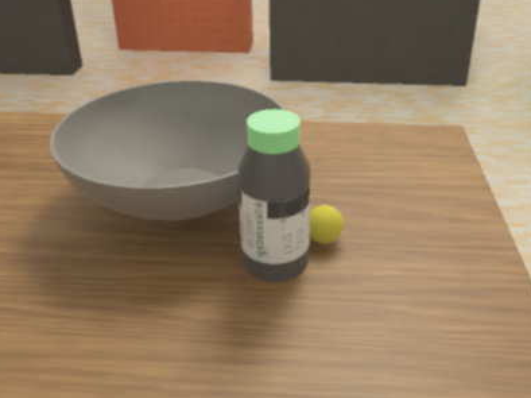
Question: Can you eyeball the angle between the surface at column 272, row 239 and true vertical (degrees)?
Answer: around 0 degrees

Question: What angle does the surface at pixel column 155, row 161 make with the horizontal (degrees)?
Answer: around 35 degrees

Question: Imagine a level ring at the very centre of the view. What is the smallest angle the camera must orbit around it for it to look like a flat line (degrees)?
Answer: around 34 degrees

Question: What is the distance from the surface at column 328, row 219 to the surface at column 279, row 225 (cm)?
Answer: around 5.0 cm

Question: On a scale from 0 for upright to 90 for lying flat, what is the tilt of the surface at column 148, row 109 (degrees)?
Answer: around 30 degrees

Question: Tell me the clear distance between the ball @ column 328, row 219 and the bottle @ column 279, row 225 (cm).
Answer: around 0.4 cm

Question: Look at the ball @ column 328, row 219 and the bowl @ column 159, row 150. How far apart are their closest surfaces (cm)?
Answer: around 3.8 cm

